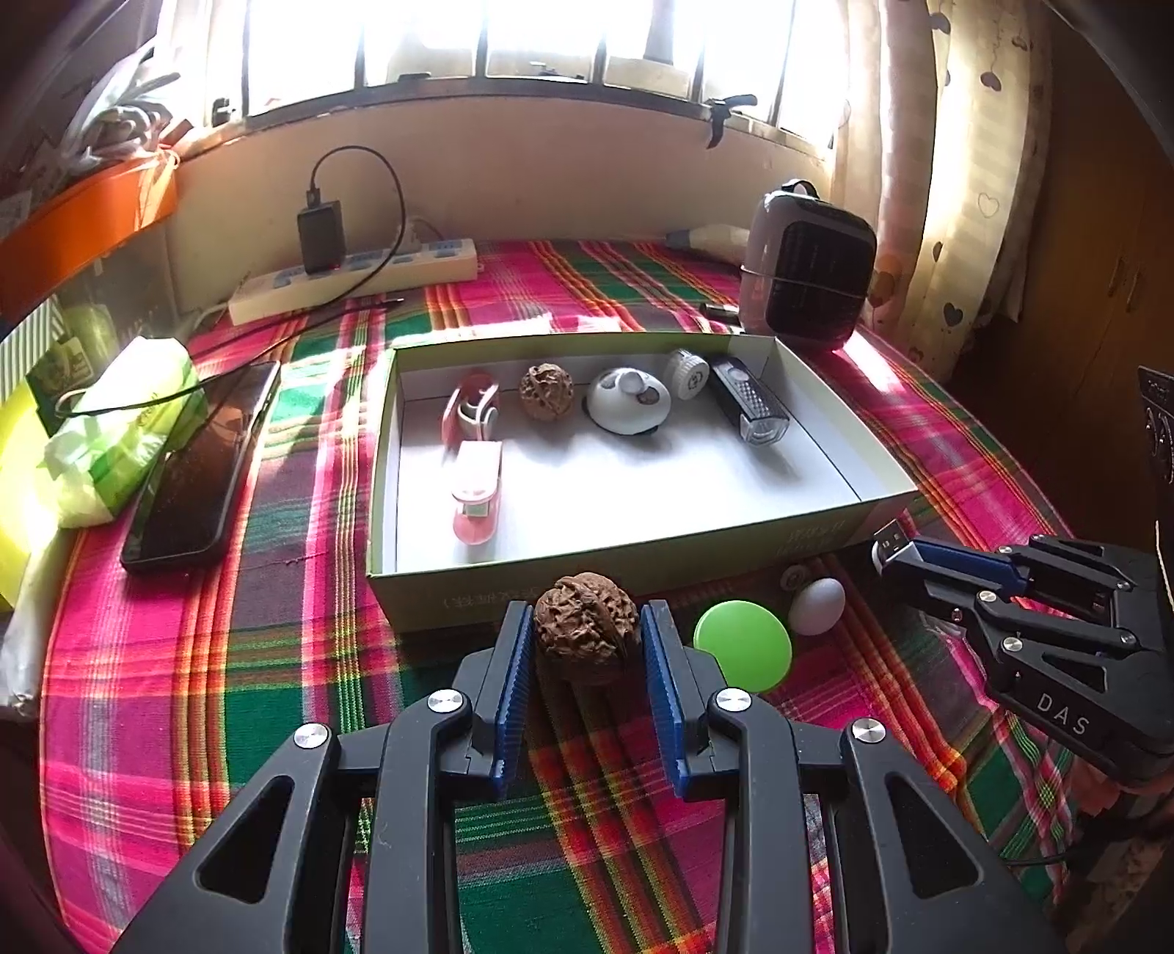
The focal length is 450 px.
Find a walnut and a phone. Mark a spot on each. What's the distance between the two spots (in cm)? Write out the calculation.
Walnut: pixel (585, 621), depth ≈ 10.7 cm
Phone: pixel (205, 494), depth ≈ 16.7 cm
Difference across the image ≈ 19.3 cm
Depth difference = 16.7 − 10.7 = 6.0 cm
Distance = √(difference across the image² + depth difference²) = √(19.3² + 6.0²) = 20.2 cm
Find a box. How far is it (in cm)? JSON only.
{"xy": [682, 505], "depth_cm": 20.4}
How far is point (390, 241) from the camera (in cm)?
42.4
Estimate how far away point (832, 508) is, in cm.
16.1
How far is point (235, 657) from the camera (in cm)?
12.7
